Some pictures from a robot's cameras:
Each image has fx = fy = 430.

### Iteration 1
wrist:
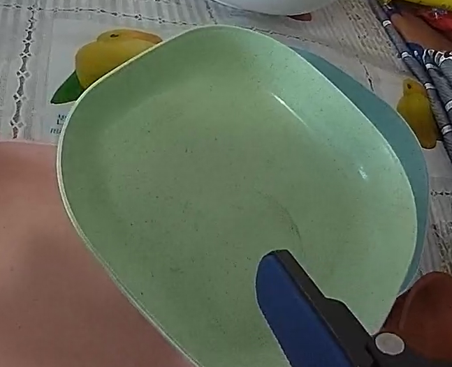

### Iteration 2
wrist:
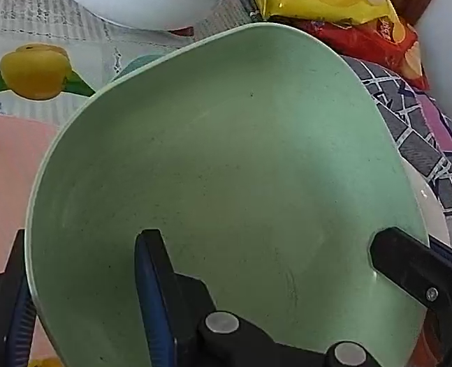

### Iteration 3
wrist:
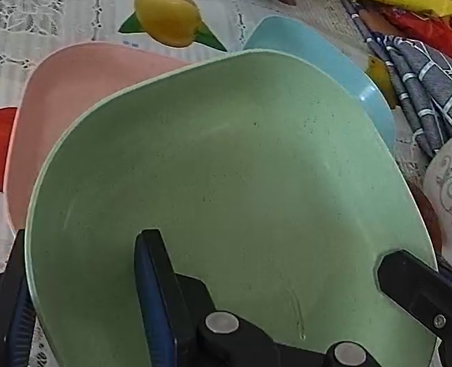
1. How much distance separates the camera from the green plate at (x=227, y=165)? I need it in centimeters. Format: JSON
{"estimate_cm": 15.3}
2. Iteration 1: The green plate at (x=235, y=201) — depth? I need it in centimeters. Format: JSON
{"estimate_cm": 18.3}
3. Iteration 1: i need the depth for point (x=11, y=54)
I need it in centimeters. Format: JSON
{"estimate_cm": 20.7}
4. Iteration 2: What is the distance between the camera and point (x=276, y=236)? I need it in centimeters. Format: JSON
{"estimate_cm": 16.1}
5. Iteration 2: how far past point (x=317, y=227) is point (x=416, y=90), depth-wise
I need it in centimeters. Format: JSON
{"estimate_cm": 36.9}
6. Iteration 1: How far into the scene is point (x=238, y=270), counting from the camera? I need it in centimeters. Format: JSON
{"estimate_cm": 16.9}
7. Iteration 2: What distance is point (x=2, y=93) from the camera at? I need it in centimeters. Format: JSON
{"estimate_cm": 26.5}
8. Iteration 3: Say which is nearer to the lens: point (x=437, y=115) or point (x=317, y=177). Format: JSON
{"estimate": "point (x=317, y=177)"}
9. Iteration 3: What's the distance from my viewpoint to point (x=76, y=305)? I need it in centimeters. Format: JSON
{"estimate_cm": 10.5}
